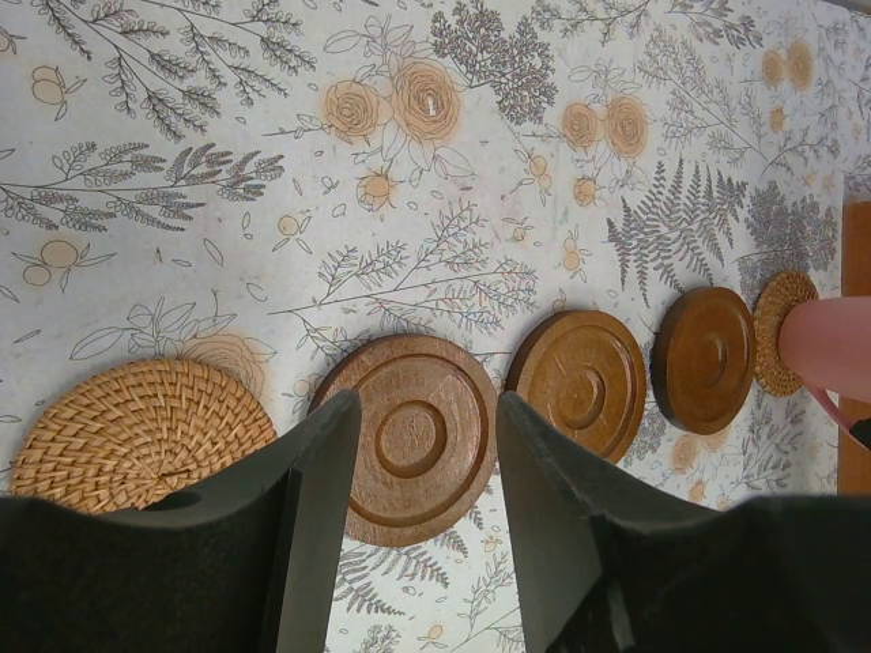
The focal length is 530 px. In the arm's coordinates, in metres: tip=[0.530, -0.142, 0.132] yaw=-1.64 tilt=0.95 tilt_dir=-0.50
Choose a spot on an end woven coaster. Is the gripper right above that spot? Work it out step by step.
End woven coaster: pixel (780, 333)
Where the gripper would land: (304, 362)
Gap right in the image ≈ 0.388 m
Gap up in the image ≈ 0.005 m
Image right, in the arm's axes = (cos(yaw), sin(yaw)) = (cos(-1.64), sin(-1.64)) = (-0.069, -0.998)
Image up, in the arm's axes = (-sin(yaw), cos(yaw)) = (0.998, -0.069)
Move = gap right · image right + gap up · image up = 0.388 · (-0.069, -0.998) + 0.005 · (0.998, -0.069) = (-0.022, -0.388) m
Goal = tip + move = (0.530, -0.142) + (-0.022, -0.388) = (0.508, -0.530) m
Length of the move = √((-0.022)² + (-0.388)²) = 0.389 m
Lined up (within 0.02 m)? 0.389 ≥ 0.02, so no
